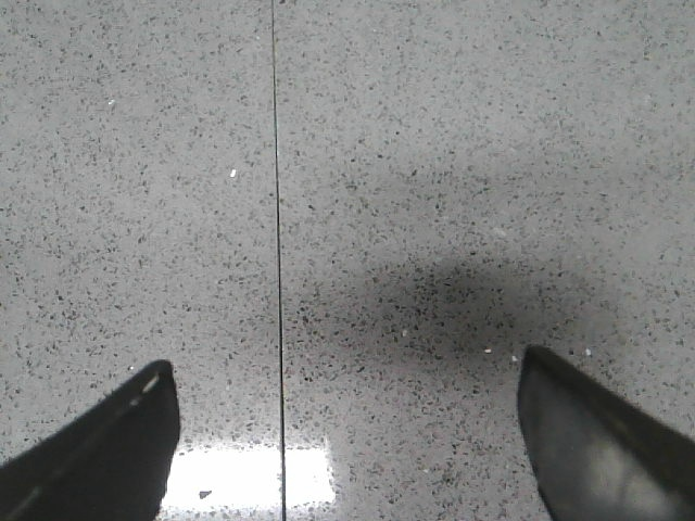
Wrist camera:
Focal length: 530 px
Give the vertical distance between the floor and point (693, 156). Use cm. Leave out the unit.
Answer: 0.0
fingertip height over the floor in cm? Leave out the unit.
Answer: 17.5
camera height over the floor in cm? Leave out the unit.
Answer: 29.6
